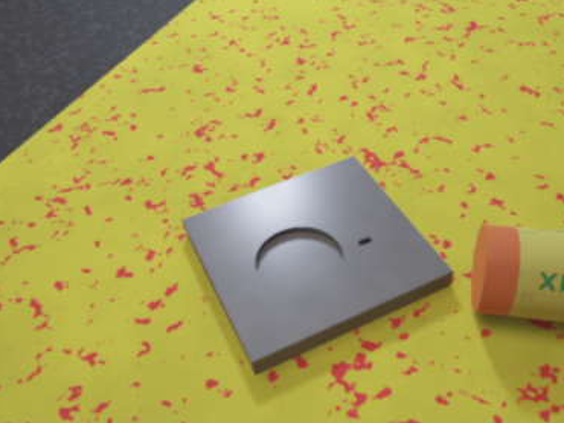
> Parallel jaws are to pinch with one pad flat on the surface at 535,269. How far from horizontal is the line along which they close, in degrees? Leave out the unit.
55
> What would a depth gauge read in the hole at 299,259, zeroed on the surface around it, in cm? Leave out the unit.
0.5
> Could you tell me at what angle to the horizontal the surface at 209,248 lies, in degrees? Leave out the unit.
0
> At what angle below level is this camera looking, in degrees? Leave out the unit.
45
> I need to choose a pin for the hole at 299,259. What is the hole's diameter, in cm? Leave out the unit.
4.8
